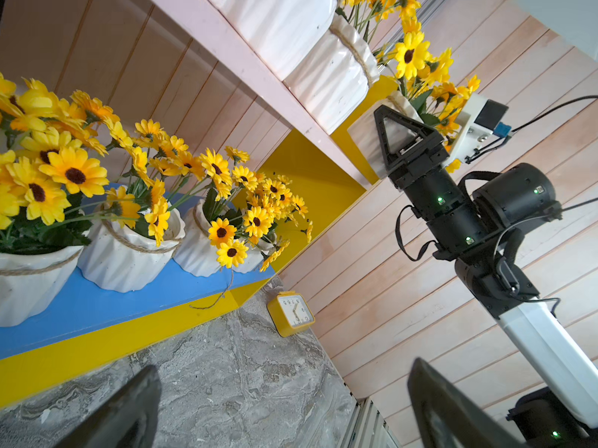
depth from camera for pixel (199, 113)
Roughly 55.2 centimetres from the viewpoint.
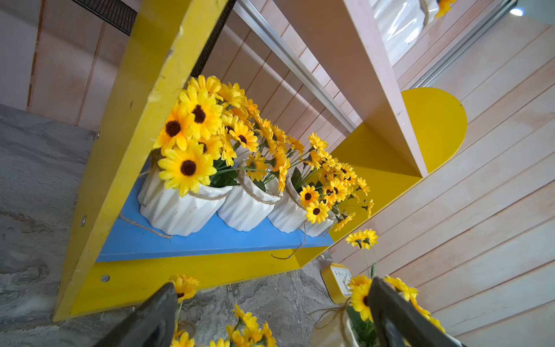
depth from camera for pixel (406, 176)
Roughly 43.4 centimetres from the viewpoint.
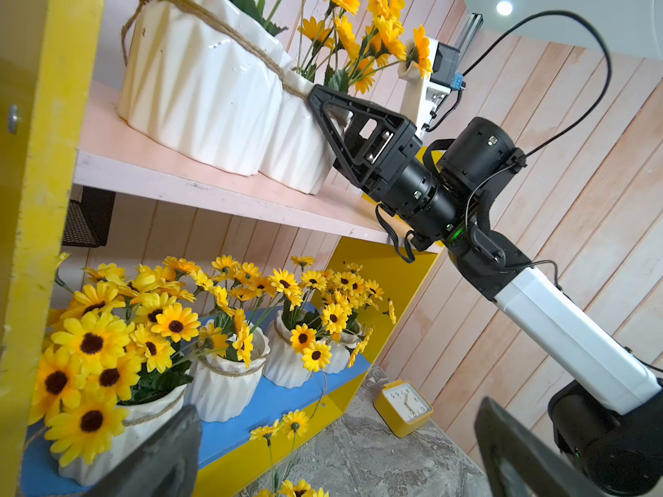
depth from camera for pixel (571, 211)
Roughly 64.5 centimetres from the viewpoint.
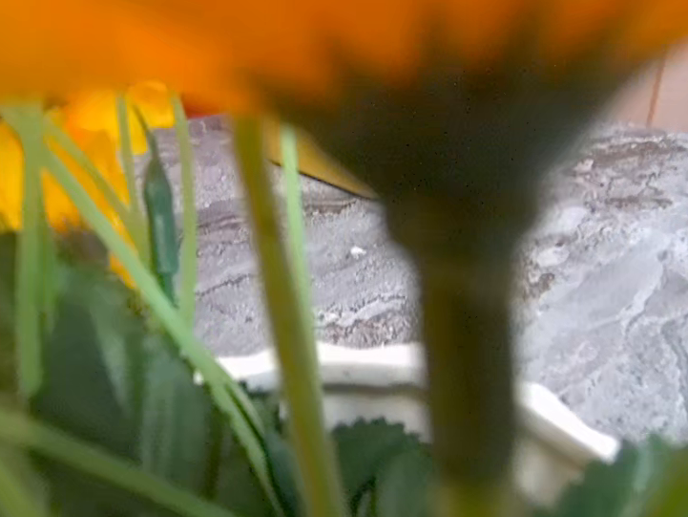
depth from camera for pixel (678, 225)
Roughly 28.9 centimetres from the viewpoint.
